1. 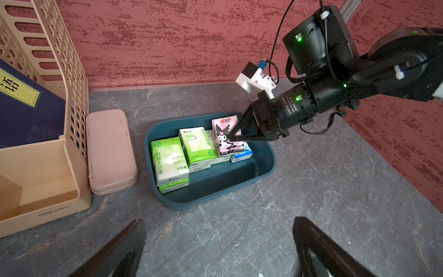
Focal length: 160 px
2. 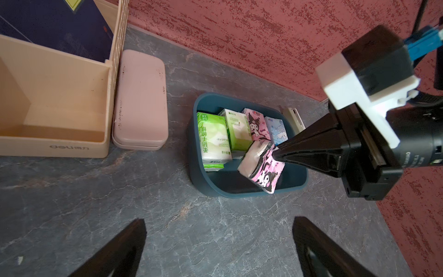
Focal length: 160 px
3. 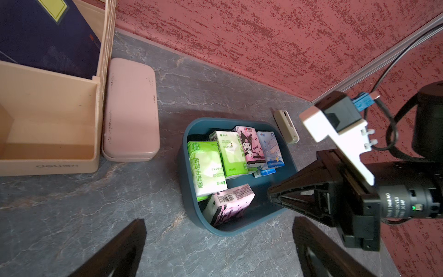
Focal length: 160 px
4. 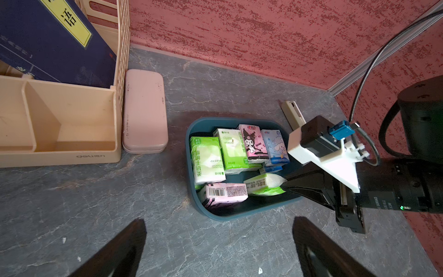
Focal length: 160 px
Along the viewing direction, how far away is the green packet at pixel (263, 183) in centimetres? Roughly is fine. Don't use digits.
Twenty-six centimetres
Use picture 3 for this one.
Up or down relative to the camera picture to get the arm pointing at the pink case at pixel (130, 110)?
Up
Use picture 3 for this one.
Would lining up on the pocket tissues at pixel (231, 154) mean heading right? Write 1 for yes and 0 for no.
1
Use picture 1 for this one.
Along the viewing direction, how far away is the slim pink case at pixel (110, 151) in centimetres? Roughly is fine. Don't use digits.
Twenty-eight centimetres
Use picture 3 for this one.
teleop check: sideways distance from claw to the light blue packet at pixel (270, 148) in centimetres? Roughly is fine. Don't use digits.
Right by eleven centimetres
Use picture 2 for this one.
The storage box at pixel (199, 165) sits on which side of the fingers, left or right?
Left
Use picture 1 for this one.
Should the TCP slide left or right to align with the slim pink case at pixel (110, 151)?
Left
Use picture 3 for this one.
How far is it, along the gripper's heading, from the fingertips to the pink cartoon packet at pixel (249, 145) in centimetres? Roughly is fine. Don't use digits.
Nineteen centimetres
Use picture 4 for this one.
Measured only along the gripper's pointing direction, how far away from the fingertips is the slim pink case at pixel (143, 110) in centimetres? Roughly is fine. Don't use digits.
Twenty-one centimetres
